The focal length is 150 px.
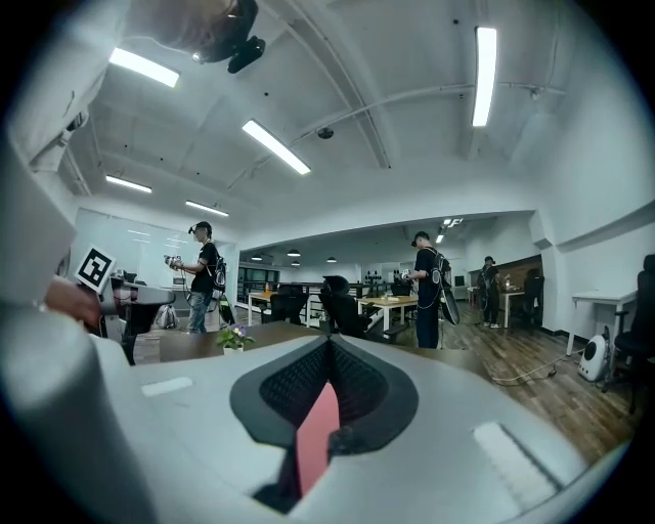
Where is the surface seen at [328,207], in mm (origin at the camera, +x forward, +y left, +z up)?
(3317, 63, 1159)

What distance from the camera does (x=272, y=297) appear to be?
5.705 ft

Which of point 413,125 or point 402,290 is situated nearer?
point 413,125

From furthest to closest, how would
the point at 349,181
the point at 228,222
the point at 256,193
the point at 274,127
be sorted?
the point at 228,222
the point at 256,193
the point at 349,181
the point at 274,127

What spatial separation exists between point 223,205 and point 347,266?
4431mm

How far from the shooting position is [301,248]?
534.8 cm

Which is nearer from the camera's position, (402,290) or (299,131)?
(299,131)

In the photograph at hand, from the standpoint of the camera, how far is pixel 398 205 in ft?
8.380

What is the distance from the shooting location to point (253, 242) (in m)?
4.626

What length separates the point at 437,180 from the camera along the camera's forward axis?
2.202 m

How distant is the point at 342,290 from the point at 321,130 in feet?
6.013

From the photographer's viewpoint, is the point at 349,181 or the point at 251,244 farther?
the point at 251,244

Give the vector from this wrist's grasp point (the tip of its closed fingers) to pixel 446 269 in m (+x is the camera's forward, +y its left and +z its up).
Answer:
(1.478, -1.381, -0.067)

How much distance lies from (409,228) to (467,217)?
96.24 inches

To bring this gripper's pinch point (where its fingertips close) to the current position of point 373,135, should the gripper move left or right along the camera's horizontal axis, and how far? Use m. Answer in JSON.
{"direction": "right", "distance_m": 0.674}

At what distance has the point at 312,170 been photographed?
3060 millimetres

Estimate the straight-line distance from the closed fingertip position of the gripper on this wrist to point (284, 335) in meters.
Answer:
0.820

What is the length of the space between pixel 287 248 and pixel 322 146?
11.023 ft

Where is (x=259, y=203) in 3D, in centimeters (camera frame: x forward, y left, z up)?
(450.9, 227.2, 179.8)

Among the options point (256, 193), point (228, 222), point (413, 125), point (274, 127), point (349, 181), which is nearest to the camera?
point (413, 125)

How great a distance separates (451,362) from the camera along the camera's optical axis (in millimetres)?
411

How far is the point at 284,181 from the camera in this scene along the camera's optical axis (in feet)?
11.388

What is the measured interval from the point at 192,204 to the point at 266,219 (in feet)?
6.795

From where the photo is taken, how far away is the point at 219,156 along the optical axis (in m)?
2.528

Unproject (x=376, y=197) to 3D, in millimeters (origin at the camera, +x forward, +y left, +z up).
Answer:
(2776, -864, 1197)

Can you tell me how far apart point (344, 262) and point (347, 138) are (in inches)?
130.77

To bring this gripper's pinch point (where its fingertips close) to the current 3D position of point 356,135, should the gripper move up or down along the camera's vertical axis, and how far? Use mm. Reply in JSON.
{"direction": "up", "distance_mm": 2093}
